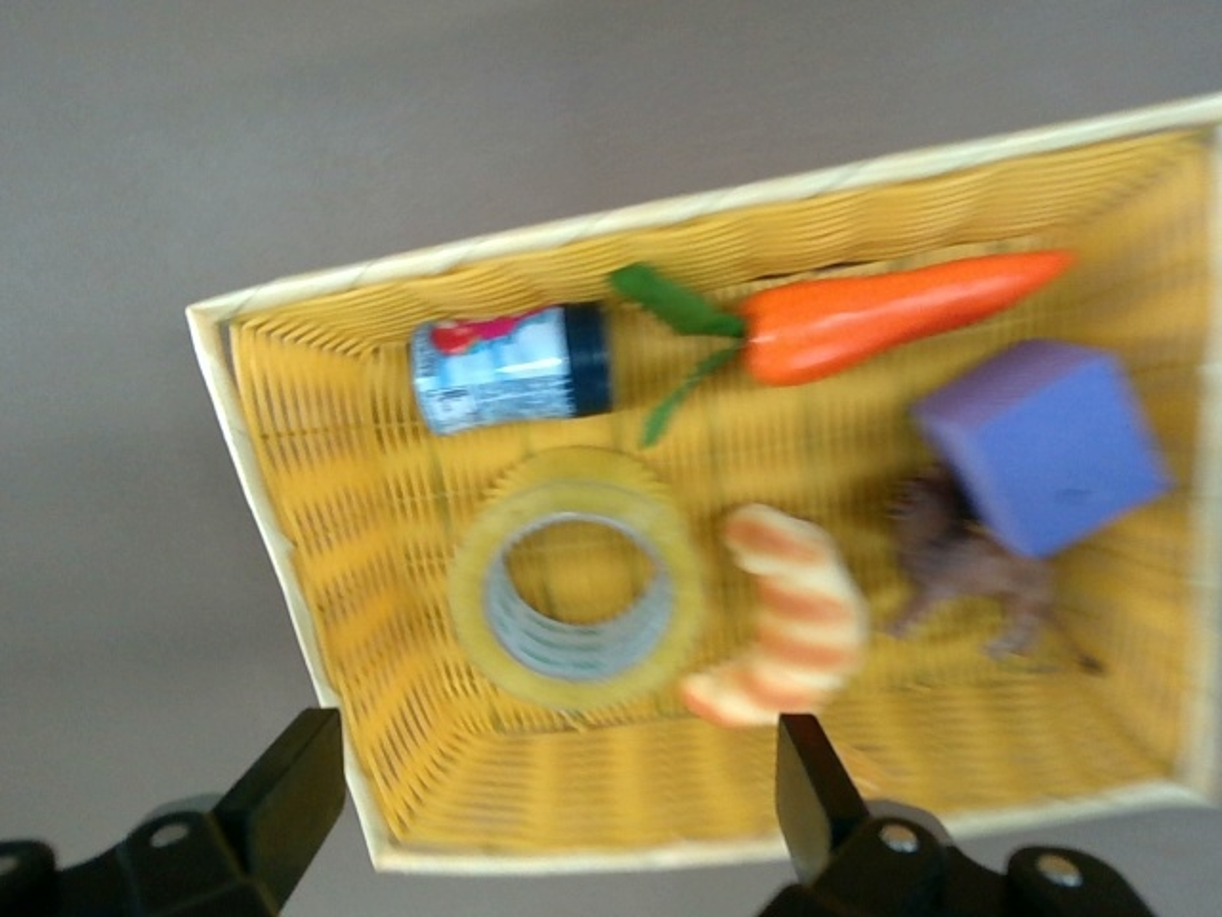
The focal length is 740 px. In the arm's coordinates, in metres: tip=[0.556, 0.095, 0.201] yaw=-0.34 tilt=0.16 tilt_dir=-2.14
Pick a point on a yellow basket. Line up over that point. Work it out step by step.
Yellow basket: pixel (472, 778)
Where the gripper would land: (599, 509)
Error right in the image ≈ -0.070 m
Error up in the image ≈ -0.164 m
Image right, in the arm's axes = (cos(yaw), sin(yaw)) = (cos(-0.34), sin(-0.34)) = (0.943, -0.333)
Image up, in the arm's axes = (-sin(yaw), cos(yaw)) = (0.333, 0.943)
Move = error right · image right + error up · image up = -0.070 · (0.943, -0.333) + (-0.164) · (0.333, 0.943) = (-0.121, -0.131) m
New position = tip + move = (0.556, 0.095) + (-0.121, -0.131) = (0.435, -0.036) m
Length of the move = √((-0.121)² + (-0.131)²) = 0.178 m
Lined up already (within 0.02 m)? 0.178 ≥ 0.02, so no
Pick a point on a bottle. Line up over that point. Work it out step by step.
Bottle: pixel (537, 363)
Where the gripper would land: (599, 509)
Error right in the image ≈ -0.023 m
Error up in the image ≈ 0.061 m
Image right, in the arm's axes = (cos(yaw), sin(yaw)) = (cos(-0.34), sin(-0.34)) = (0.943, -0.333)
Image up, in the arm's axes = (-sin(yaw), cos(yaw)) = (0.333, 0.943)
Move = error right · image right + error up · image up = -0.023 · (0.943, -0.333) + 0.061 · (0.333, 0.943) = (-0.001, 0.065) m
New position = tip + move = (0.556, 0.095) + (-0.001, 0.065) = (0.555, 0.160) m
Length of the move = √((-0.001)² + 0.065²) = 0.065 m
Lined up already (within 0.02 m)? 0.065 ≥ 0.02, so no
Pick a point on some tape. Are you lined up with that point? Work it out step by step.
Tape: pixel (562, 667)
Where the gripper would land: (599, 509)
Error right in the image ≈ -0.019 m
Error up in the image ≈ -0.082 m
Image right, in the arm's axes = (cos(yaw), sin(yaw)) = (cos(-0.34), sin(-0.34)) = (0.943, -0.333)
Image up, in the arm's axes = (-sin(yaw), cos(yaw)) = (0.333, 0.943)
Move = error right · image right + error up · image up = -0.019 · (0.943, -0.333) + (-0.082) · (0.333, 0.943) = (-0.045, -0.071) m
New position = tip + move = (0.556, 0.095) + (-0.045, -0.071) = (0.511, 0.024) m
Length of the move = √((-0.045)² + (-0.071)²) = 0.084 m
Lined up (within 0.02 m)? 0.084 ≥ 0.02, so no
